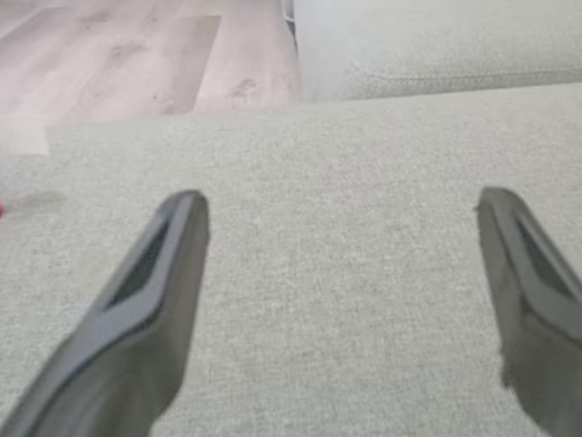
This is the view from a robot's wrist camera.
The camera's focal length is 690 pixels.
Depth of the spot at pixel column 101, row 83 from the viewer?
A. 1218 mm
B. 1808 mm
B
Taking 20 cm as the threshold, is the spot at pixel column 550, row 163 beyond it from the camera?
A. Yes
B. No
A
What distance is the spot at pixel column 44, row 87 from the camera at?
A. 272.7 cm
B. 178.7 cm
B
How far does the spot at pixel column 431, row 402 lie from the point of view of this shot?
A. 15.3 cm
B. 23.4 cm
B
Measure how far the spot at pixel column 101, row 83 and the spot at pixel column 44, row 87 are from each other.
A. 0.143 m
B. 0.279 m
A
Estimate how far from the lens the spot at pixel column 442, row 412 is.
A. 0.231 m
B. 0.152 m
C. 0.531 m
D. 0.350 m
A
